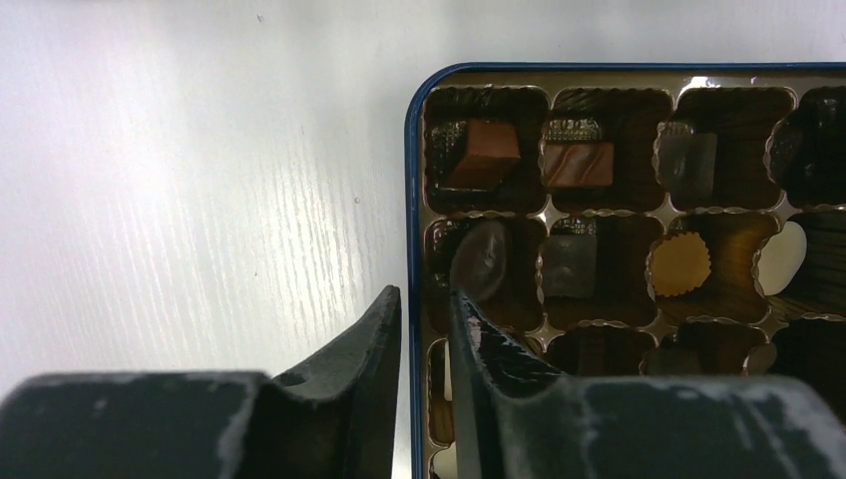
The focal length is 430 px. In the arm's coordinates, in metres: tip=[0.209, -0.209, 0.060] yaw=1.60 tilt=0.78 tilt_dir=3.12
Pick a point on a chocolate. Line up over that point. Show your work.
Chocolate: pixel (492, 154)
Going straight down, the gripper lands at: (423, 288)
Error right in the image ≈ 0.025 m
Error up in the image ≈ 0.049 m
Image right, in the arm's axes = (cos(yaw), sin(yaw)) = (cos(1.60), sin(1.60)) = (-0.029, 1.000)
Image up, in the arm's axes = (-sin(yaw), cos(yaw)) = (-1.000, -0.029)
Move = error right × image right + error up × image up = 0.025 × (-0.029, 1.000) + 0.049 × (-1.000, -0.029) = (-0.050, 0.024) m
New position = tip + move = (0.209, -0.209) + (-0.050, 0.024) = (0.159, -0.185) m
Length of the move = √((-0.050)² + 0.024²) = 0.055 m
Lined up to begin with (within 0.02 m)? 0.055 ≥ 0.02, so no
